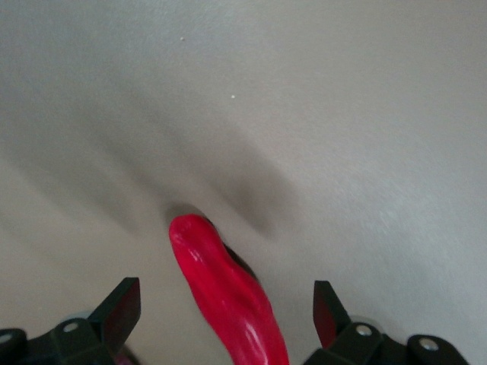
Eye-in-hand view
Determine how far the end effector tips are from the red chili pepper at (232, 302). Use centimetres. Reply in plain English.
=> From the fingertips, the distance to the red chili pepper at (232, 302) comes to 1.6cm.
